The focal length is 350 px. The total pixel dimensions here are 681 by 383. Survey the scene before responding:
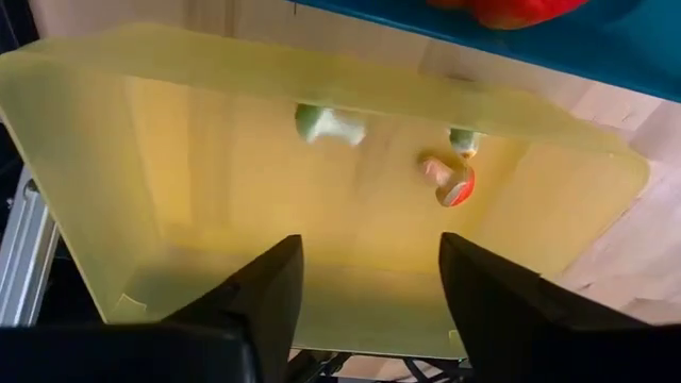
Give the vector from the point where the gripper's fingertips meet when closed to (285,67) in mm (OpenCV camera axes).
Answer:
(-34, -71, 37)

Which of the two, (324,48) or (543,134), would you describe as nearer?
(543,134)

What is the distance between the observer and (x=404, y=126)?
0.200m

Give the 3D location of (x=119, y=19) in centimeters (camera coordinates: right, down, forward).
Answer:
(-10.5, -8.1, 16.2)

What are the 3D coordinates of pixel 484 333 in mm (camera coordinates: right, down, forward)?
(34, 33, 80)

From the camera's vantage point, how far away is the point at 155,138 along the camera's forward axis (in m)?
0.203

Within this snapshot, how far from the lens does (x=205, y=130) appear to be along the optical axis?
0.200 meters

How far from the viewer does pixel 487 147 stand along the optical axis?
0.209 meters

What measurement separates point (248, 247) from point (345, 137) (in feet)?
0.433

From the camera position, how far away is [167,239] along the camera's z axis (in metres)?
0.261

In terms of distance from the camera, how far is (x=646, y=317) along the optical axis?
31.7 centimetres

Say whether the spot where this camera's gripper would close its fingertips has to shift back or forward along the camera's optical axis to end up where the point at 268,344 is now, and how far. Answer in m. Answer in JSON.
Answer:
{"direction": "back", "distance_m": 0.042}

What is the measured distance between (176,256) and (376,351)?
16.5cm

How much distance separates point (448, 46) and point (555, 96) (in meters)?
0.069

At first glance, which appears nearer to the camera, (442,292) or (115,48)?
(115,48)

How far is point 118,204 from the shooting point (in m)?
0.202

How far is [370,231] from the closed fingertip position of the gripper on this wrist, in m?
0.151

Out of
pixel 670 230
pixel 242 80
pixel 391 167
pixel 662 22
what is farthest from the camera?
pixel 670 230

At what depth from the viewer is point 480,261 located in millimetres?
83

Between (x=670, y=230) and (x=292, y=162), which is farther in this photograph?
(x=670, y=230)

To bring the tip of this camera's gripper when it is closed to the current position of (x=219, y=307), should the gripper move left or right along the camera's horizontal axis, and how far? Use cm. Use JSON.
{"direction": "left", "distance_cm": 3.2}

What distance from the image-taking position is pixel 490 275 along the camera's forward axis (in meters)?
0.077

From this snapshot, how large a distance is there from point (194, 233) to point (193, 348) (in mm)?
237

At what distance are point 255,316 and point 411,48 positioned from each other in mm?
154

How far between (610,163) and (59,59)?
22.9 cm

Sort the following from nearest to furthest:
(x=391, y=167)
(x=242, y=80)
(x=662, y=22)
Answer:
(x=242, y=80) → (x=662, y=22) → (x=391, y=167)

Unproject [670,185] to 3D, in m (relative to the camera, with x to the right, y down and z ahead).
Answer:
(0.215, -0.004, 0.222)
